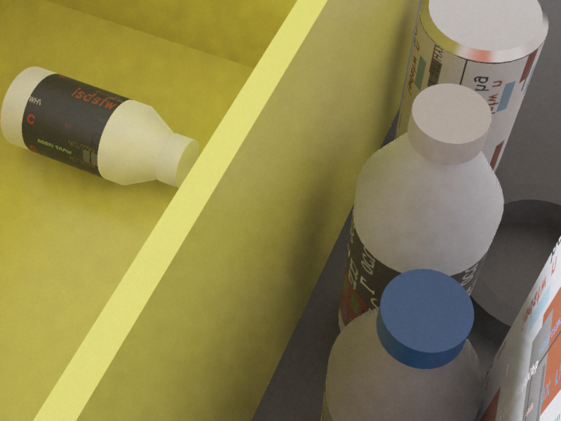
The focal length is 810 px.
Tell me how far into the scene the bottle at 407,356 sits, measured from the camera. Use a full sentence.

The depth of the bottle at 407,356 is 25.7 cm.

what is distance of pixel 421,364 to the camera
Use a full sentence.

Pixel 421,364 lies at roughly 25.8 cm from the camera.

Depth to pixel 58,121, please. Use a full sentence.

Pixel 58,121 is at a depth of 46.7 cm.

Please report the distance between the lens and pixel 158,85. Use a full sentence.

Pixel 158,85 is at a depth of 54.4 cm.

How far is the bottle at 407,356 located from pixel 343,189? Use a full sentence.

The 3D distance between the bottle at 407,356 and pixel 343,189 comes to 19.1 cm.

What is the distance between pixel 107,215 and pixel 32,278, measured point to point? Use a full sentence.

From pixel 107,215 to pixel 32,278 it is 5.7 cm.

